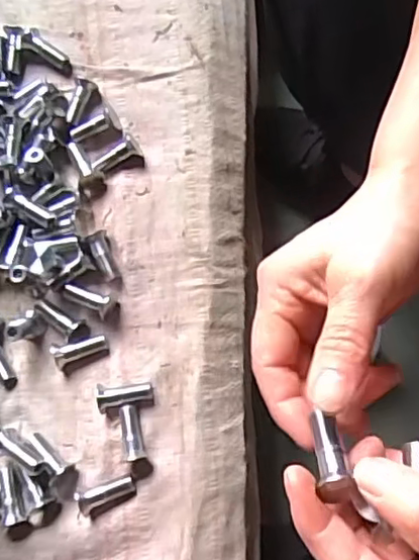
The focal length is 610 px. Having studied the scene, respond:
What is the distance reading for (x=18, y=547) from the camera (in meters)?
0.417

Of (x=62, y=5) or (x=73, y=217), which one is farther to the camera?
(x=62, y=5)

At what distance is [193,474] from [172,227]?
165 mm

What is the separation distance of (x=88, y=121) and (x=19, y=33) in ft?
0.297

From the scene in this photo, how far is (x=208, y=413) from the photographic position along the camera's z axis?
16.24 inches

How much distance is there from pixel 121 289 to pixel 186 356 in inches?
2.57

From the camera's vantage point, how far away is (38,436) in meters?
0.418

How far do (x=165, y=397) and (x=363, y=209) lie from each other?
0.704ft

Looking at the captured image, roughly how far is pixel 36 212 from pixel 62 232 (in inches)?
0.85

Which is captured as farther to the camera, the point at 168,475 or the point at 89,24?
the point at 89,24

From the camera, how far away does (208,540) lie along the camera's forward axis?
1.320 ft

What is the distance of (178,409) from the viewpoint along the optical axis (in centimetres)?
41.4

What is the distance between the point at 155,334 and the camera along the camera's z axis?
16.79 inches

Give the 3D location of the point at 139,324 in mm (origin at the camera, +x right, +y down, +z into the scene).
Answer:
(-47, 30, 430)

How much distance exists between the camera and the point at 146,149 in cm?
45.1

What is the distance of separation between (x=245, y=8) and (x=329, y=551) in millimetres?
416

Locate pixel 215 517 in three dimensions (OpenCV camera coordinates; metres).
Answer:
(0.005, 0.151, 0.405)

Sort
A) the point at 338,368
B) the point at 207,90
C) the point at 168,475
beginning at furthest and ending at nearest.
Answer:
the point at 207,90, the point at 168,475, the point at 338,368

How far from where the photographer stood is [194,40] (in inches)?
18.02

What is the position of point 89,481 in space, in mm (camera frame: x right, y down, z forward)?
(-77, 130, 418)

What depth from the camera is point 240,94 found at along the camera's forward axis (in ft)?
1.559

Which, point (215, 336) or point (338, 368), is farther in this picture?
point (215, 336)

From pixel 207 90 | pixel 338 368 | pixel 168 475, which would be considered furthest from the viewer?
pixel 207 90
